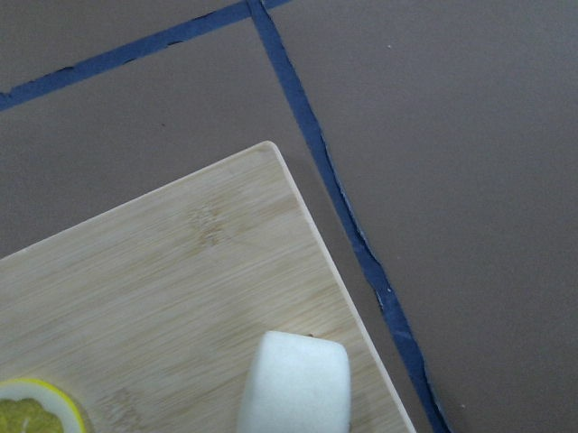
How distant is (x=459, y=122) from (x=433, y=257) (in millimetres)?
69

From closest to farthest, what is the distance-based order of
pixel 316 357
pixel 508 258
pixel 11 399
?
pixel 316 357, pixel 11 399, pixel 508 258

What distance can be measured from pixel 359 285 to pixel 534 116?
0.400 feet

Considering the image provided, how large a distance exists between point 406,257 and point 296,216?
0.187 ft

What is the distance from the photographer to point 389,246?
0.651 ft

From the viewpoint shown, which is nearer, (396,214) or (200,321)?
(200,321)

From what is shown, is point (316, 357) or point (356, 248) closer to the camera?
point (316, 357)

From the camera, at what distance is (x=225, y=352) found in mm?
176

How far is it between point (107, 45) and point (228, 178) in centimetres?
10.1

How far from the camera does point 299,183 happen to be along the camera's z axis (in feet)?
0.666

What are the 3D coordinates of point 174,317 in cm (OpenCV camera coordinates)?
(-4.9, 4.2, 17.8)

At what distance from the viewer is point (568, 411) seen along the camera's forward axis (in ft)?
0.615

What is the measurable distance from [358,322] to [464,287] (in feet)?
0.184

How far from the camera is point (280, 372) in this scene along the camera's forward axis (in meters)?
0.141

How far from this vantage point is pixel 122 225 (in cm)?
18.5

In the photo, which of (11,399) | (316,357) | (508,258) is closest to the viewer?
(316,357)

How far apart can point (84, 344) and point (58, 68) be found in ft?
0.453

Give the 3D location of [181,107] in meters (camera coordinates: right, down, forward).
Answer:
(-0.054, -0.055, 0.209)

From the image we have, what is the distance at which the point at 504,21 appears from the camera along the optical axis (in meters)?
0.217

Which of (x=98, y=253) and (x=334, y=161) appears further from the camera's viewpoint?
(x=334, y=161)

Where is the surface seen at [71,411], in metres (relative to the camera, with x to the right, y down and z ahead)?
(-0.088, 0.078, 0.170)

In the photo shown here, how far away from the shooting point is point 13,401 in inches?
6.75

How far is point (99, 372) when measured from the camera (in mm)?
175
